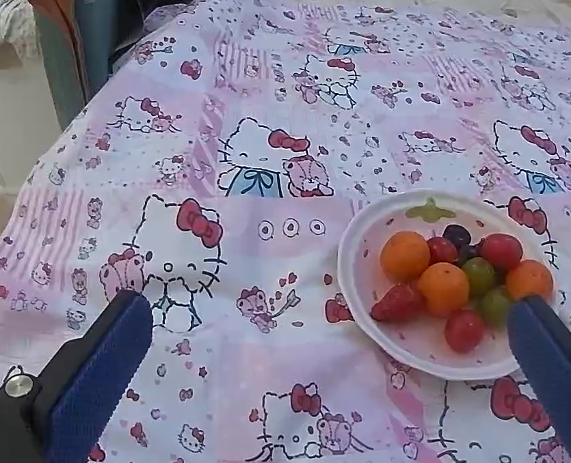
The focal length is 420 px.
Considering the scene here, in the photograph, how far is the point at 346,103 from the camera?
0.522 meters

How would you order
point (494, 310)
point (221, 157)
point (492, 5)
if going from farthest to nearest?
point (492, 5) > point (221, 157) > point (494, 310)

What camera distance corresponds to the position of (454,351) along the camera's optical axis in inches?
12.00

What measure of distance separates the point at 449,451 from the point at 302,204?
245 millimetres

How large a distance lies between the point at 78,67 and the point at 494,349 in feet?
1.825

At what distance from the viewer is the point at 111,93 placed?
42.2 cm

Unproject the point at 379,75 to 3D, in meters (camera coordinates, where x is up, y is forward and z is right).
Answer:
(0.225, 0.570, 0.134)

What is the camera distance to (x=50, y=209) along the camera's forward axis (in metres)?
0.348

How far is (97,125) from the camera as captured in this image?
0.396 meters

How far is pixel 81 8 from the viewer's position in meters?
0.417

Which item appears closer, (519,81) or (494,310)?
(494,310)

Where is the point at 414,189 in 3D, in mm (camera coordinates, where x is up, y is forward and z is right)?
(42, 417, 132)

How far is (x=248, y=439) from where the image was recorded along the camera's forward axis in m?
0.248

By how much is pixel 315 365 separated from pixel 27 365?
0.679ft

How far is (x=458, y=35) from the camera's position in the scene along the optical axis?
71.4 cm

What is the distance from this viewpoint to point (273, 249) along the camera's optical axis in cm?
36.1

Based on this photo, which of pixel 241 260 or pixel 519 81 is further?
pixel 519 81

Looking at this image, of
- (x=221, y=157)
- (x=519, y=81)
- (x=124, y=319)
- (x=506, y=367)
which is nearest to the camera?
(x=124, y=319)

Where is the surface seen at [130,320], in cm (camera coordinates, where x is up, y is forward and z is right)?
(-2.4, 10.5, -4.1)

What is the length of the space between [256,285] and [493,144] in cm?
34.6

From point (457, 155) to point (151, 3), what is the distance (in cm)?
71.4

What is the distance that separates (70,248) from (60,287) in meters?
0.037

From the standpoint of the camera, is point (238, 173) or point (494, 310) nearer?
point (494, 310)
